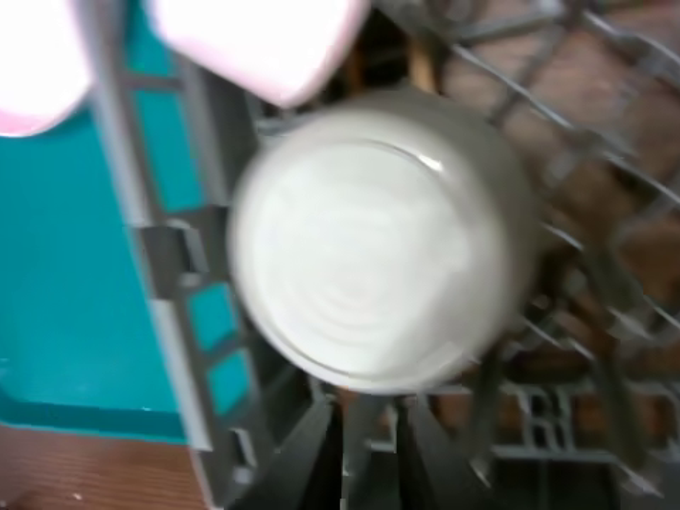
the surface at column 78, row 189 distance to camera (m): 0.319
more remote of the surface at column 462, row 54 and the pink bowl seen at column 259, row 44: surface at column 462, row 54
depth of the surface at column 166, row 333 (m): 0.184
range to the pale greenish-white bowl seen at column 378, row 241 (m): 0.150
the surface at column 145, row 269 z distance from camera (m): 0.181
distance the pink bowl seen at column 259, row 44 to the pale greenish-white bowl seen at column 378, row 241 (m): 0.073
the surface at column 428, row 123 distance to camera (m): 0.144
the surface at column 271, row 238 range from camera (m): 0.163
